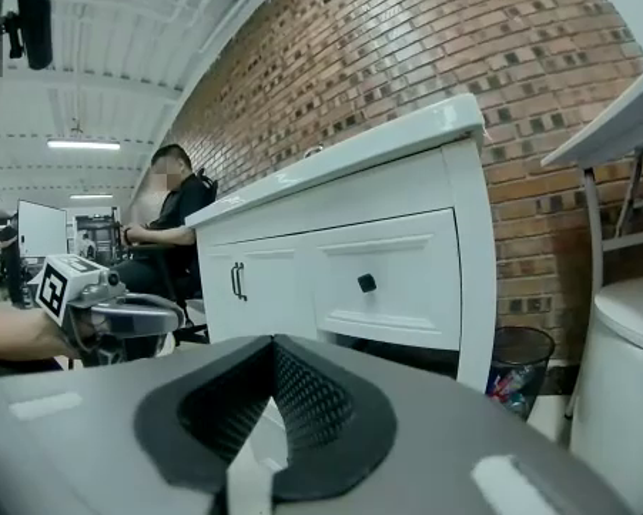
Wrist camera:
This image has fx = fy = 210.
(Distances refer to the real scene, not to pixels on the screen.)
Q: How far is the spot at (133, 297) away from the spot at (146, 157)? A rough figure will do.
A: approx. 4698 mm
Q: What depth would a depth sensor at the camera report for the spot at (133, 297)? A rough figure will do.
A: approx. 220 mm
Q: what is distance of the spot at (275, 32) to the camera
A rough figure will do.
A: approx. 923 mm
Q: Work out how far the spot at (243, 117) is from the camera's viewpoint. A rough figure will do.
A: approx. 1242 mm
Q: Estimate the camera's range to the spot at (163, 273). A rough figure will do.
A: approx. 879 mm
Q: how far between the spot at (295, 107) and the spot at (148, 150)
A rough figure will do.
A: approx. 3840 mm
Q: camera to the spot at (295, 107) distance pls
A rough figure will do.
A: approx. 961 mm
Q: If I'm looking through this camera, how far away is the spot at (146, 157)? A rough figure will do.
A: approx. 3053 mm
